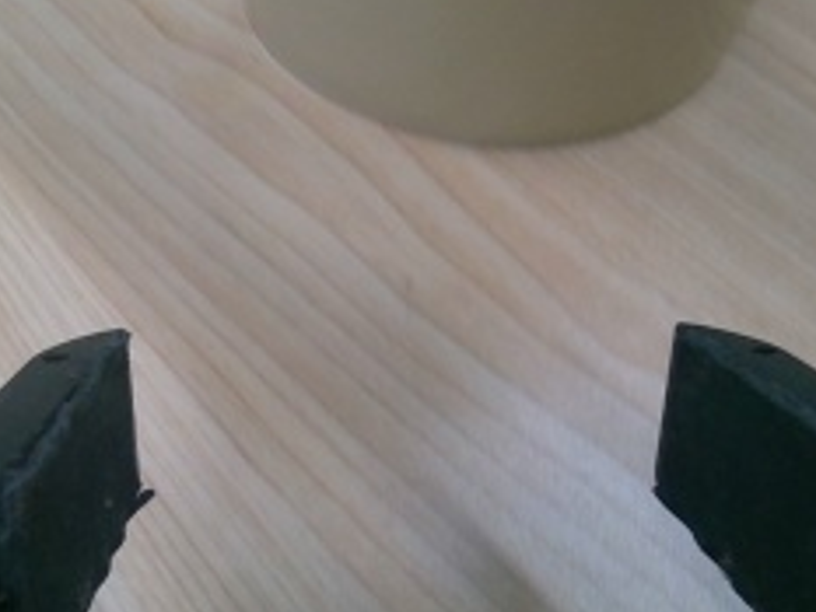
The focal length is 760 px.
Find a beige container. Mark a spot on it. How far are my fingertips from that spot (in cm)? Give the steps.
Where the fingertips would meet: at (395, 362), depth ≈ 11.2 cm
Beige container: at (492, 19), depth ≈ 14.6 cm
Ahead = object depth - fingertip depth = 14.6 - 11.2 = 3.4 cm
Right of the fingertips ≈ 2.1 cm
Down from the fingertips ≈ -6.4 cm
Distance = sqrt(ahead^2 + right^2 + down^2) = sqrt(3.4^2 + 2.1^2 + (-6.4)^2) = 7.5 cm
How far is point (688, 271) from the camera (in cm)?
15.8
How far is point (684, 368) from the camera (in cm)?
9.1
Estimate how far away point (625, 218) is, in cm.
16.5
